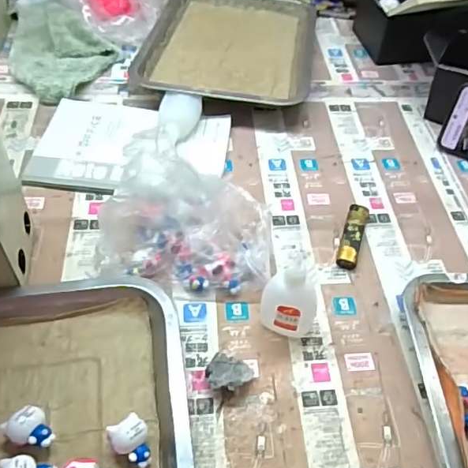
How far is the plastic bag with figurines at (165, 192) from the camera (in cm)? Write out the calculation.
Opposite edges: (183, 94), (184, 291)
Physical span ≈ 16.5 cm
Span in the image = sqrt((184 - 183)^2 + (291 - 94)^2) = 197 px
Focal length ≈ 510 px
Distance = focal length * physical span / span in the image = 510 * 16.5 / 197 = 42.7 cm
